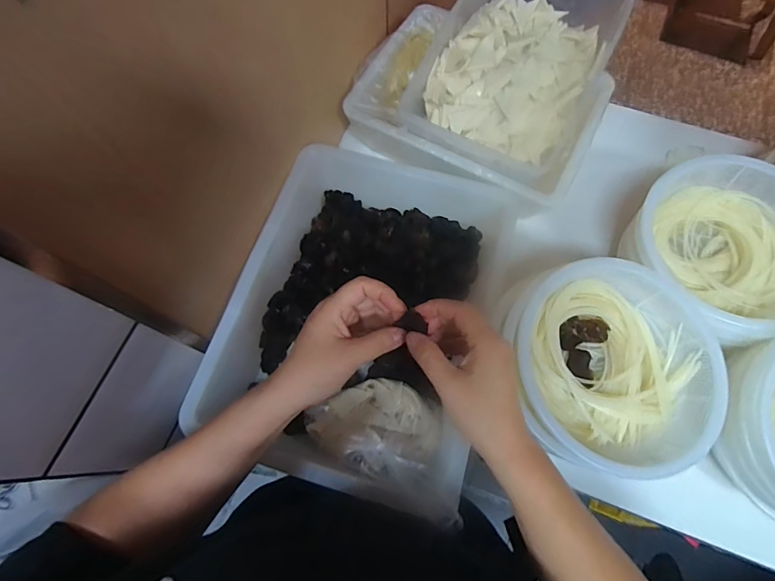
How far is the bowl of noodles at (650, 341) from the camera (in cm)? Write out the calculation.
Edges: (518, 369), (726, 369)
Real span ≈ 19.7 cm
Span in pixels = 726 − 518 = 208 px
Focal length ≈ 440 px
Distance = focal length × real span ÷ span in pixels = 440 × 19.7 ÷ 208 = 41.7 cm
